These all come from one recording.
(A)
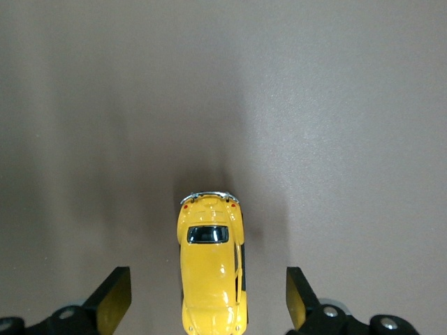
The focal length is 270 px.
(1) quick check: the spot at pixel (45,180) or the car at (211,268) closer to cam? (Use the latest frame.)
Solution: car at (211,268)
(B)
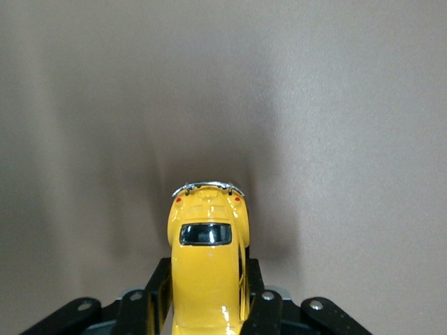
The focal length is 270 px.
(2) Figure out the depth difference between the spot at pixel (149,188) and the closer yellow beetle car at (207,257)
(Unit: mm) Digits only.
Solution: 33
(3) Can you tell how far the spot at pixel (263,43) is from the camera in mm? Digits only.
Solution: 148
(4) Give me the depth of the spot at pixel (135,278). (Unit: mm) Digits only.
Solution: 171
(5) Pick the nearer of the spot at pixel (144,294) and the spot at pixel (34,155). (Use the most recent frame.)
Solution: spot at pixel (144,294)
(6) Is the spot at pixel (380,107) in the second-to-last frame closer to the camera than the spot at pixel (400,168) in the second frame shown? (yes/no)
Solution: No
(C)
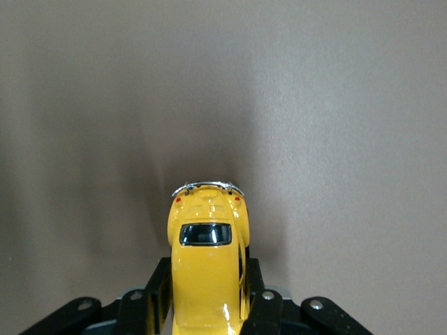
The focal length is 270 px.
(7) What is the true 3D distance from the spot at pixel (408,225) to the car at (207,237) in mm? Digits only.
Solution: 122
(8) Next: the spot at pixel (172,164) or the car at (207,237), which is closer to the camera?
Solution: car at (207,237)
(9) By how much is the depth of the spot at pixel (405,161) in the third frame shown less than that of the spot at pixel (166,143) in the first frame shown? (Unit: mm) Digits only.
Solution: 37
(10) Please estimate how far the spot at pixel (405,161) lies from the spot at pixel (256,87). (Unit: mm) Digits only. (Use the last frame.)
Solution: 96
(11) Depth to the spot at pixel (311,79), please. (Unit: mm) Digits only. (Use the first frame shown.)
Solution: 183
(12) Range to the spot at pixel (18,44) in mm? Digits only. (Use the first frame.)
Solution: 186
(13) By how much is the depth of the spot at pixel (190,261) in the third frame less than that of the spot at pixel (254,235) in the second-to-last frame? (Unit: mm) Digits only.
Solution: 34
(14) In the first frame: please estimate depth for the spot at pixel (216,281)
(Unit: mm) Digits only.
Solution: 168
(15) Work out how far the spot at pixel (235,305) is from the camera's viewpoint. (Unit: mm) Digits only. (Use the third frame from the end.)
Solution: 175
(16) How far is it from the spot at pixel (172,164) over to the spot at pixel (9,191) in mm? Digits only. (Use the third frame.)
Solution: 102
